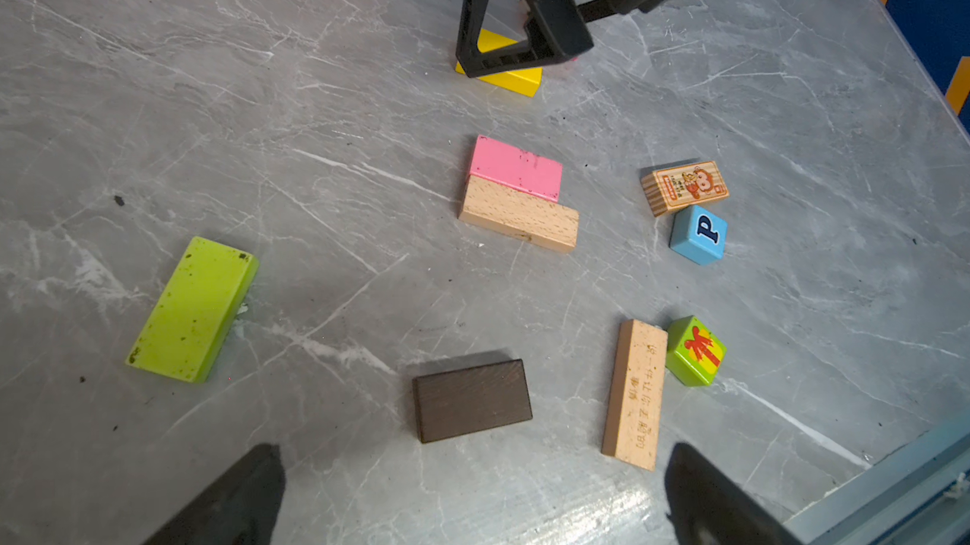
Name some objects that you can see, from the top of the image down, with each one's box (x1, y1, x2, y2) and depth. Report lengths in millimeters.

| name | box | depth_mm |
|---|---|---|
| pink block | [470, 135, 563, 202] | 257 |
| printed wooden block | [642, 161, 729, 217] | 286 |
| light wooden block | [459, 175, 579, 253] | 247 |
| blue letter cube | [670, 205, 728, 265] | 273 |
| lime green block | [127, 237, 259, 383] | 184 |
| lime green block | [666, 316, 726, 387] | 243 |
| light wooden block | [601, 320, 668, 471] | 223 |
| dark brown block | [413, 359, 532, 443] | 205 |

